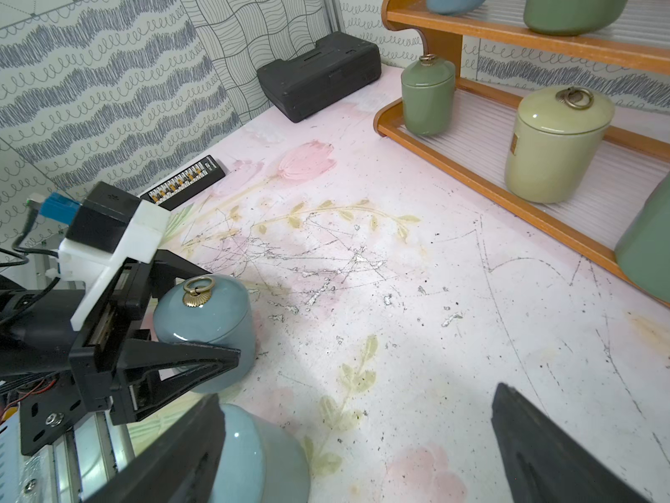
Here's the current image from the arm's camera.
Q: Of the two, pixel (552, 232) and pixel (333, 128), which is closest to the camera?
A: Pixel (552, 232)
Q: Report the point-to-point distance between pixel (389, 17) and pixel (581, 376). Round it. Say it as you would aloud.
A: Forty-three centimetres
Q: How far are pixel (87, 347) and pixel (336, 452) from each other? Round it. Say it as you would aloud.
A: Nineteen centimetres
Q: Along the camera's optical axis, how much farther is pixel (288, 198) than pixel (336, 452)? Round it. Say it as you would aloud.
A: Twenty-two centimetres
